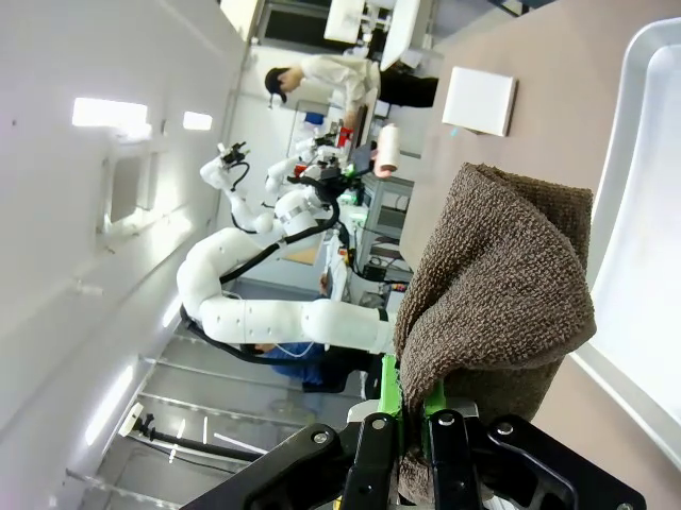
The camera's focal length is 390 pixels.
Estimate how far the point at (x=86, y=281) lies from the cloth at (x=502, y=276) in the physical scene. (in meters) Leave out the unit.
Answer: 2.95
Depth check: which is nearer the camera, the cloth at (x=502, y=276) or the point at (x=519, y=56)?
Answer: cloth at (x=502, y=276)
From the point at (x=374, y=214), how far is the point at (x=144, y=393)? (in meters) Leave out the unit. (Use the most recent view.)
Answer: 2.84
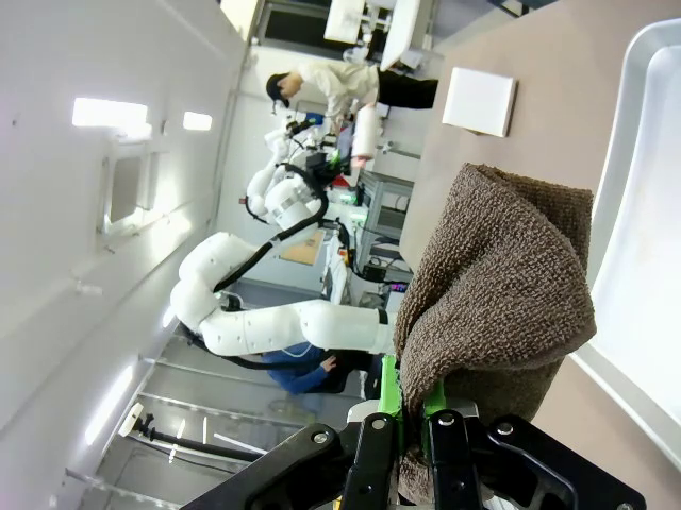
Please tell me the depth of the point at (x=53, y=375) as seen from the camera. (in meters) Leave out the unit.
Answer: 2.06
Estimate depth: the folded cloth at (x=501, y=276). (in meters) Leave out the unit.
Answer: 0.11
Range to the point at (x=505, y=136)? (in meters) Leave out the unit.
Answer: 0.58
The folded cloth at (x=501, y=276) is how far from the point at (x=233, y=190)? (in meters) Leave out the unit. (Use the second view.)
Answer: 5.71
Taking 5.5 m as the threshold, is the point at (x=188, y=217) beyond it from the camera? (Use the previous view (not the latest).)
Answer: No
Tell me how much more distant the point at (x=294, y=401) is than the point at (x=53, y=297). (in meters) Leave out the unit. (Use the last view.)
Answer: 1.86
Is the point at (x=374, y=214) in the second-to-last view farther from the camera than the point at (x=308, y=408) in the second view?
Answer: No
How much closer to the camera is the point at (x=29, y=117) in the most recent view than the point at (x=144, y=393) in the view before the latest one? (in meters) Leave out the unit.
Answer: 1.88
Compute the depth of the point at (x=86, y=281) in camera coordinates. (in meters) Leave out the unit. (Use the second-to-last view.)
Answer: 2.41
